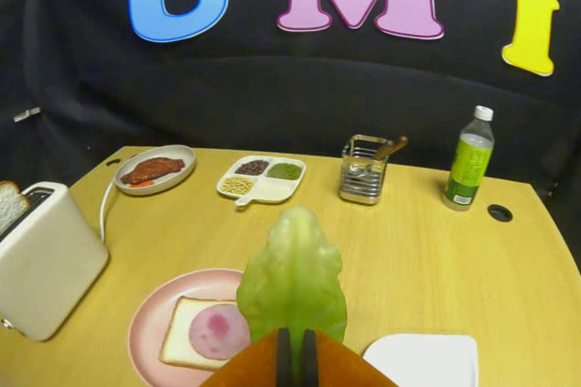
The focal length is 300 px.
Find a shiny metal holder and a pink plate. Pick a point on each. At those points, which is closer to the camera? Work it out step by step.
Shiny metal holder: at (365, 170), depth: about 49.7 cm
Pink plate: at (151, 317), depth: about 32.5 cm
Depths: 32.5 < 49.7
Closer: pink plate
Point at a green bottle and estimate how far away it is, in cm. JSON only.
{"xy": [469, 161], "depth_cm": 44.5}
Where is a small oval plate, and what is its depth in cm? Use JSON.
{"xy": [156, 170], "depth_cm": 66.4}
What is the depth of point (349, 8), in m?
0.488
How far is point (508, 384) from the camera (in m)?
0.227
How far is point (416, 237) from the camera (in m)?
0.460
